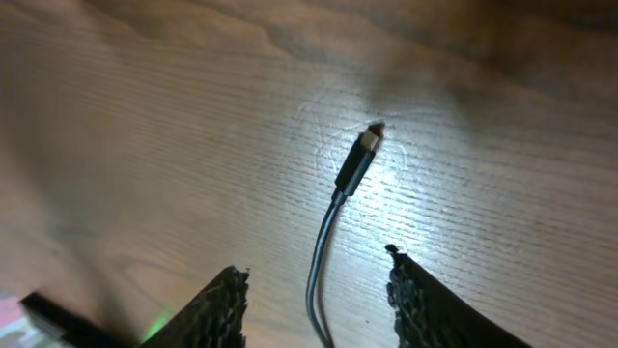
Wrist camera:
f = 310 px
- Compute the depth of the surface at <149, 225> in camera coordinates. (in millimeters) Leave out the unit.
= 243
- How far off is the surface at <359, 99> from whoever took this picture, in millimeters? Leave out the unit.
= 131
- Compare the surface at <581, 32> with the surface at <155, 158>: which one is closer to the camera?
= surface at <581, 32>
